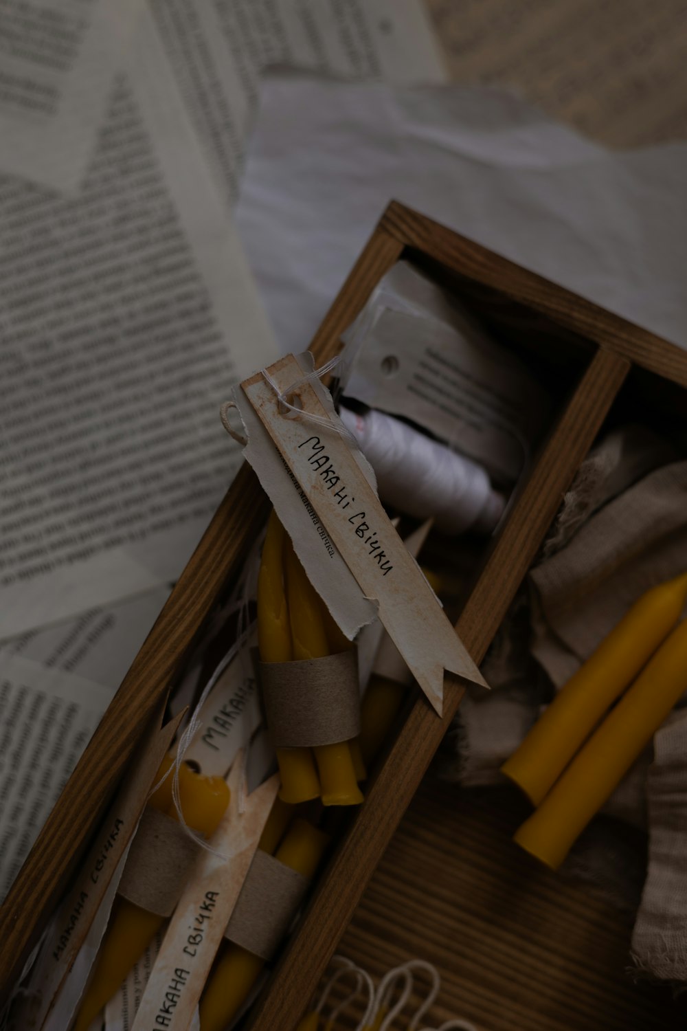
How wide does the white thread spool at column 424, row 475 measure?
3 centimetres

How wide does the bundle of yellow candles at column 303, row 641 measure?
3 centimetres

How wide does the tapered candle at column 280, row 653 measure?
1 centimetre

How long do you think the white thread spool at column 424, row 475 is?
7 centimetres

Looking at this photo, what's the depth of the kraft paper wrap at column 266, row 905?
39 centimetres

Need depth of the bundle of yellow candles at column 303, row 641 from the camera.
38 centimetres

